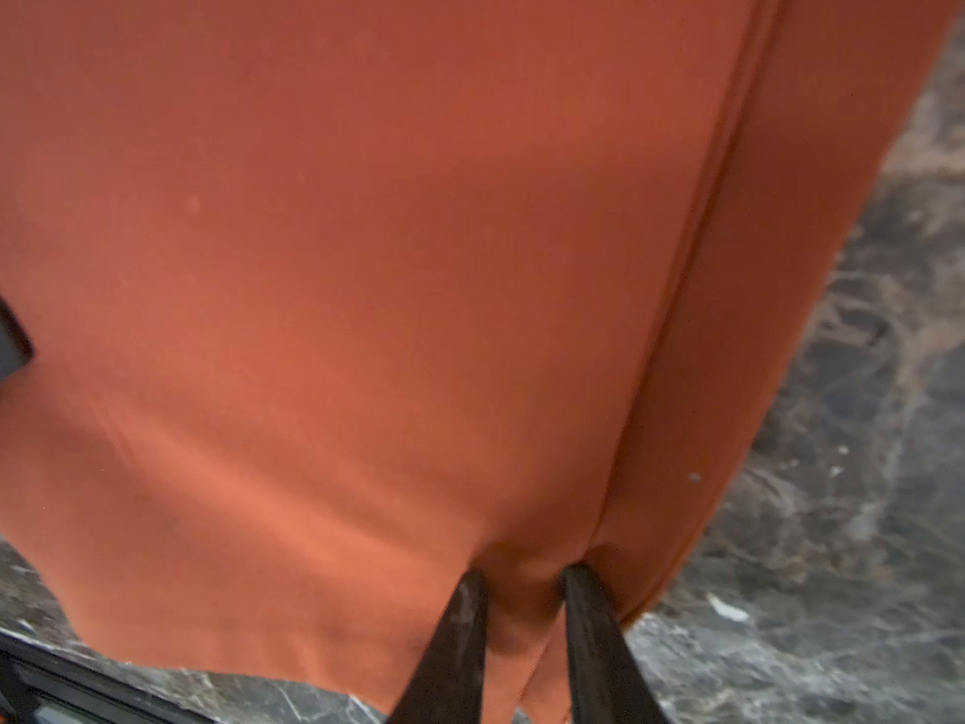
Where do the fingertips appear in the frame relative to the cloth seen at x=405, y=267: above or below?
below
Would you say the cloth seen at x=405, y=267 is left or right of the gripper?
left
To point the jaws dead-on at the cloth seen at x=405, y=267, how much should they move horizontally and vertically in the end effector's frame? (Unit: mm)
22 left, 69 up
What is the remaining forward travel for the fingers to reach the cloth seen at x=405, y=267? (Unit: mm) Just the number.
9
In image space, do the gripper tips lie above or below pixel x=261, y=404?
below
